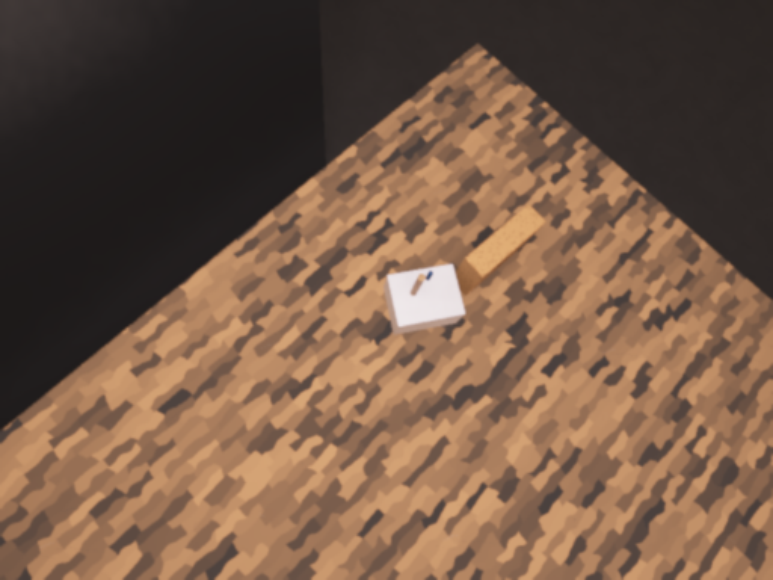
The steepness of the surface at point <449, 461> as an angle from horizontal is 0 degrees.
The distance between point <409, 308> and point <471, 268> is 7cm.
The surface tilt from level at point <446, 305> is 0 degrees.
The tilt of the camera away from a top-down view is 17 degrees.
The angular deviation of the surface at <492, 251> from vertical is 90 degrees.
